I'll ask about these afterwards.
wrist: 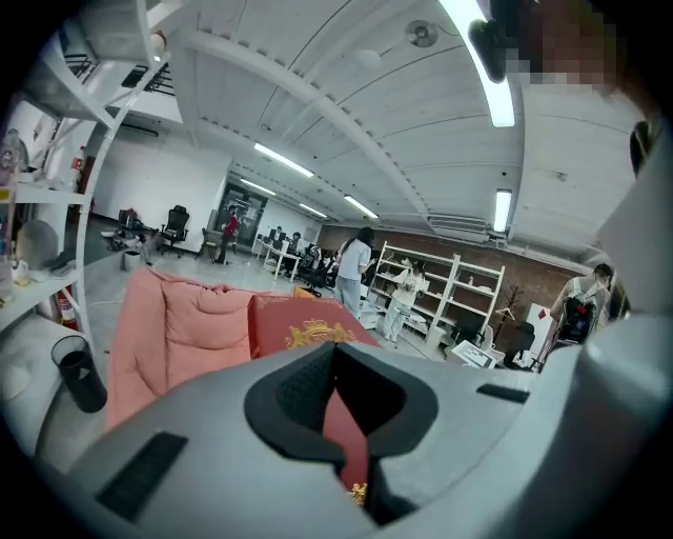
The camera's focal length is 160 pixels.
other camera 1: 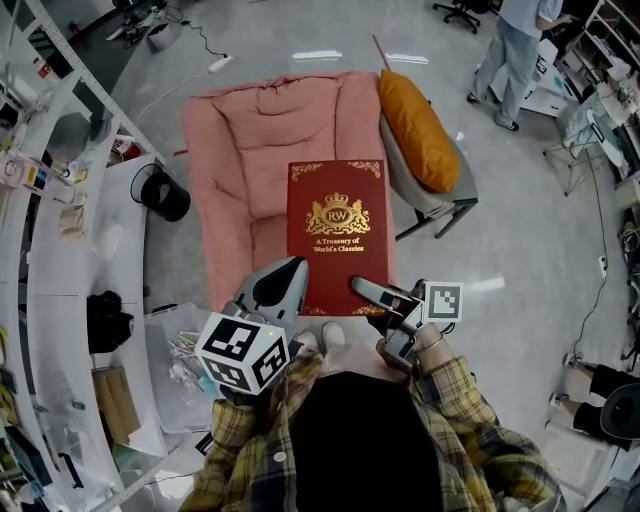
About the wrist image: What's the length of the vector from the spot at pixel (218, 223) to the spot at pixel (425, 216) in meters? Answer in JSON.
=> {"value_m": 5.96}
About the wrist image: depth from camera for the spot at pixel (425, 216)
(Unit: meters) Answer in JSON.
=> {"value_m": 3.49}
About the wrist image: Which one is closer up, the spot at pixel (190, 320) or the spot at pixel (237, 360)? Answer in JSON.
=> {"value": "spot at pixel (190, 320)"}
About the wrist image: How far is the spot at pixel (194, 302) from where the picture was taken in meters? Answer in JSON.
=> {"value_m": 0.44}
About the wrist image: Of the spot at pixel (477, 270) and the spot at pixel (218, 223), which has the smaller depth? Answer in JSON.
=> {"value": "spot at pixel (477, 270)"}
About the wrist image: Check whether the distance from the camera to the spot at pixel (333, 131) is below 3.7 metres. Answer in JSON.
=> {"value": true}
